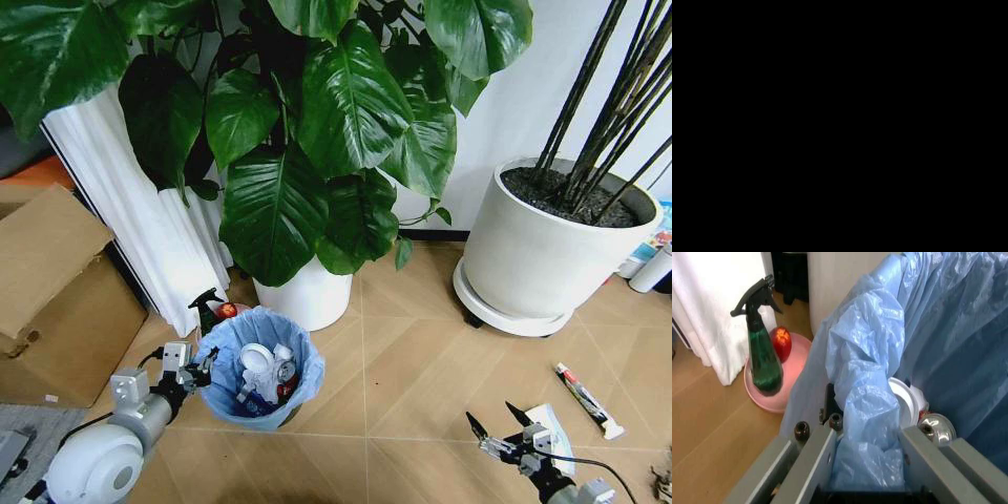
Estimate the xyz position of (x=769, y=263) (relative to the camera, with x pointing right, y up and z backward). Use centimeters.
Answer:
(-24.3, 29.8, -58.7)

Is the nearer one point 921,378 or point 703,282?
point 921,378

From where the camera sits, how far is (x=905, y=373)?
257 millimetres

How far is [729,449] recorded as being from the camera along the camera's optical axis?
394 mm

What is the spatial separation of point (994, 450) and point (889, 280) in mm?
213

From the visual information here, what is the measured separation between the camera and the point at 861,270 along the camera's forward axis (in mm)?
349

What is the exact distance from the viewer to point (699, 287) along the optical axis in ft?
1.066

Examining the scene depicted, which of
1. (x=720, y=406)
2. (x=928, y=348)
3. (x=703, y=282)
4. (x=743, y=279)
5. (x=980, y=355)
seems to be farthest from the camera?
(x=720, y=406)

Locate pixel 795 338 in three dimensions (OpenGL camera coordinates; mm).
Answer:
(-137, 93, -533)

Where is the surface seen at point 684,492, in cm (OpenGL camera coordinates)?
(-32.0, -17.6, -34.8)

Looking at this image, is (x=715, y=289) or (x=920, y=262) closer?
(x=920, y=262)

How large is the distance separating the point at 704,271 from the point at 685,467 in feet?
1.019

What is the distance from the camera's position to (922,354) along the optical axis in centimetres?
23.5

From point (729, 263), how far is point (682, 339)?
0.223 metres

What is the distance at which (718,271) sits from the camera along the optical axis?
0.337m

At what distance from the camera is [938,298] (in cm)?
18.5

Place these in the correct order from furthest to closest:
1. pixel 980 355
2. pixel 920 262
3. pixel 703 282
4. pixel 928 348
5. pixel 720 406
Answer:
1. pixel 720 406
2. pixel 703 282
3. pixel 928 348
4. pixel 980 355
5. pixel 920 262

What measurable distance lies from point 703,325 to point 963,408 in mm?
476

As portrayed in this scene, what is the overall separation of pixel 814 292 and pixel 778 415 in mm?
264

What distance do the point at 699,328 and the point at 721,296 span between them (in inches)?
2.63

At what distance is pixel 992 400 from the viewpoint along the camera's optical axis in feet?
0.655

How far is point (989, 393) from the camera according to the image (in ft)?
0.658

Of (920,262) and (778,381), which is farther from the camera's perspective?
(778,381)
